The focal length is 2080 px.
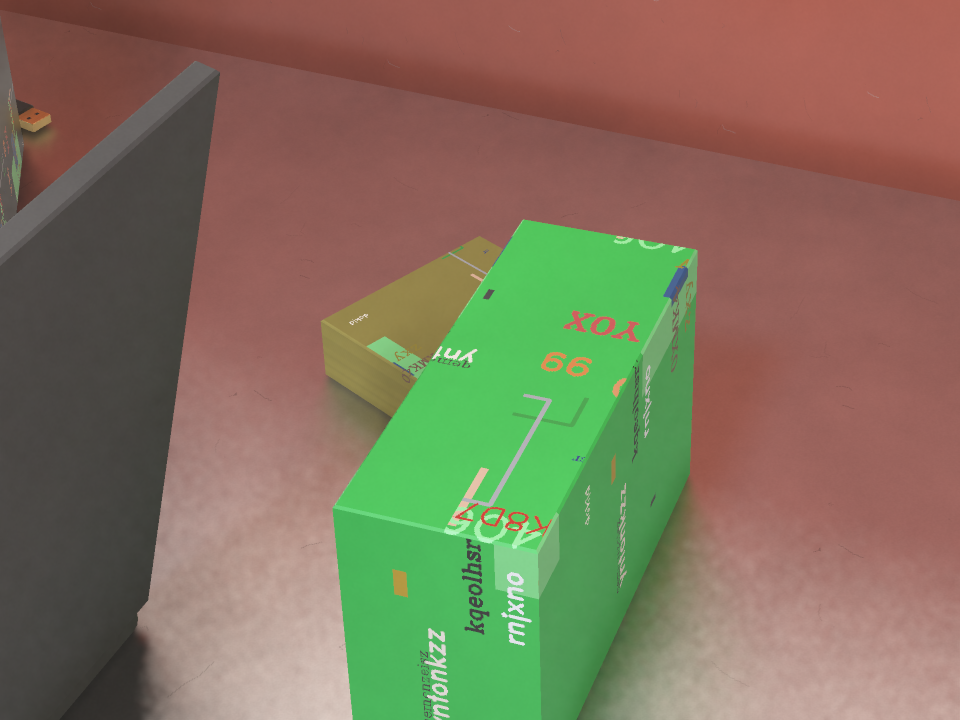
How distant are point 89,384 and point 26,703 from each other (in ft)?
0.405

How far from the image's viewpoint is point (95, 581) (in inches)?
25.73

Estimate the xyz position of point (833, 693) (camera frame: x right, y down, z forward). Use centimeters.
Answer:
(11.5, 10.9, 67.8)

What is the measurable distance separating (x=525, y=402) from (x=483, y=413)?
0.046 ft

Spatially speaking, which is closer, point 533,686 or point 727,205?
point 533,686

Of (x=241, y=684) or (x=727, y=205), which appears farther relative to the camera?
(x=727, y=205)

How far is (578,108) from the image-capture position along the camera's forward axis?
996mm

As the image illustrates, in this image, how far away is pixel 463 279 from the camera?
830 mm

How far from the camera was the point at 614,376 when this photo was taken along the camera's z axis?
65.3 centimetres

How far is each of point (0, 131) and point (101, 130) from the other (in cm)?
9.0

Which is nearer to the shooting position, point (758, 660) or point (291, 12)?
point (758, 660)

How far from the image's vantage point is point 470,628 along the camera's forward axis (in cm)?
61.6

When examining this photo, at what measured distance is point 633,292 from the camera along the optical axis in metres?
0.691

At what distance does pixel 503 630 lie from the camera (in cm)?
61.1

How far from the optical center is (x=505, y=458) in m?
0.622

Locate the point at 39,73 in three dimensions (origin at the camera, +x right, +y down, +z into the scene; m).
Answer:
(-0.220, -0.143, 1.040)

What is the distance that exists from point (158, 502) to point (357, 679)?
0.296 feet
